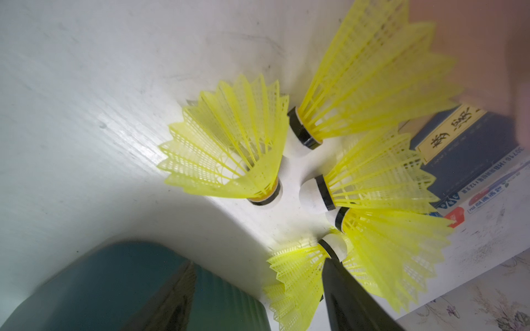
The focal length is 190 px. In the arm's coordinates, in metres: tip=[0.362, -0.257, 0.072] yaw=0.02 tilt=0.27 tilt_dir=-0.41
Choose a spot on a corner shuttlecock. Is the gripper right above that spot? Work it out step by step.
Corner shuttlecock: pixel (378, 177)
Going straight down, the gripper lands at: (243, 189)
Error right in the image ≈ 0.080 m
Error up in the image ≈ 0.023 m
Image right, in the arm's axes = (cos(yaw), sin(yaw)) = (cos(0.02), sin(0.02)) = (1.000, 0.020)
Image up, in the arm's axes = (-sin(yaw), cos(yaw)) = (-0.020, 1.000)
Move = error right * image right + error up * image up = 0.080 * (1.000, 0.020) + 0.023 * (-0.020, 1.000) = (0.080, 0.025) m
Goal = tip + move = (0.362, -0.257) + (0.080, 0.025) = (0.442, -0.232) m
Distance to move = sqrt(0.080^2 + 0.025^2) = 0.084 m
Lined up (within 0.02 m)? 0.084 >= 0.02, so no
